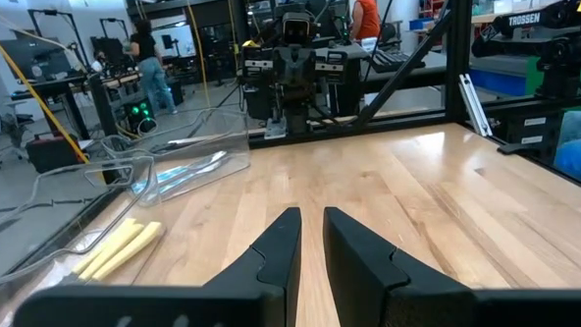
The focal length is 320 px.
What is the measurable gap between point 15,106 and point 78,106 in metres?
0.690

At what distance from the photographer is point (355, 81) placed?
108.5cm

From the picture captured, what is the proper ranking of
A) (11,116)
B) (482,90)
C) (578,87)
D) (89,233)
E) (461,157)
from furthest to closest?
(11,116) > (482,90) > (578,87) > (461,157) > (89,233)

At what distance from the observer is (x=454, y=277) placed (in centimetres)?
30.4

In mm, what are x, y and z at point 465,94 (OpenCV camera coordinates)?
(367, -144, 675)

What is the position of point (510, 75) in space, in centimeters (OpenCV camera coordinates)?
(154.3, -61.8, 225.5)

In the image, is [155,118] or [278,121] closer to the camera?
[278,121]

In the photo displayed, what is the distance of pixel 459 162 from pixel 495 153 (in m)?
0.067

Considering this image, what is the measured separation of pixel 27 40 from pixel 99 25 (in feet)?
3.432

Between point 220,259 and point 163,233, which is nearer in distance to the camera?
point 220,259

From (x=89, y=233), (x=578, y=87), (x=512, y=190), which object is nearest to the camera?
(x=512, y=190)

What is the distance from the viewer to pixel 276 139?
0.745 metres

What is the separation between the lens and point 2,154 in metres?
3.894

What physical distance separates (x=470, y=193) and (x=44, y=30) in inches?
219.42

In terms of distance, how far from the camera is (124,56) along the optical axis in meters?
4.523

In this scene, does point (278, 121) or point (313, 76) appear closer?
point (313, 76)

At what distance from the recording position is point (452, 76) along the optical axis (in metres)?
0.694

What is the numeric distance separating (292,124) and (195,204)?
0.317 m

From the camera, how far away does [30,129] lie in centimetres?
387.3

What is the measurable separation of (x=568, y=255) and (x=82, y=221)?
628mm

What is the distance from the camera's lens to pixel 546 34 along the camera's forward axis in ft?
2.338

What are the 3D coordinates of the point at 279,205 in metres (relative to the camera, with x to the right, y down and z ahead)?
(-0.018, 0.065, 0.488)

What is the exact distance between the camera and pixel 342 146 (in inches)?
26.95
